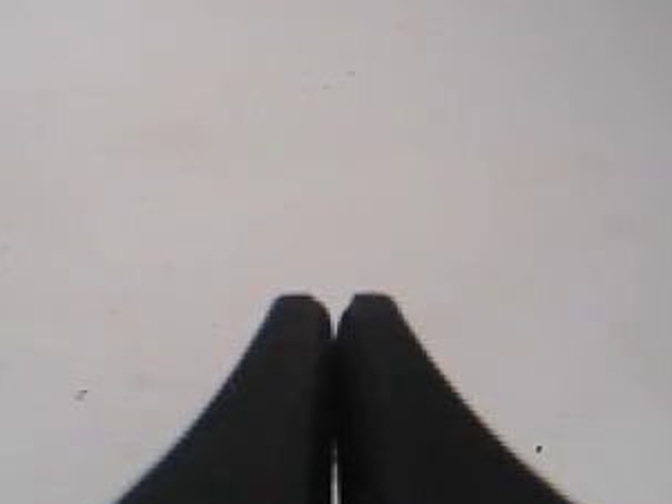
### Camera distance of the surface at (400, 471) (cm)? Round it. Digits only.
8

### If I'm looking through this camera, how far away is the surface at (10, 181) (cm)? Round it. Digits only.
50

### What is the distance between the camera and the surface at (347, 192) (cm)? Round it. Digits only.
45

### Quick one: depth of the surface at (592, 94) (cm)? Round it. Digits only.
48

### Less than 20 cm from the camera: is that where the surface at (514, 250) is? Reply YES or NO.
NO.

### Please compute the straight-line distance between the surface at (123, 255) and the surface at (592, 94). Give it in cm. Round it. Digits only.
21

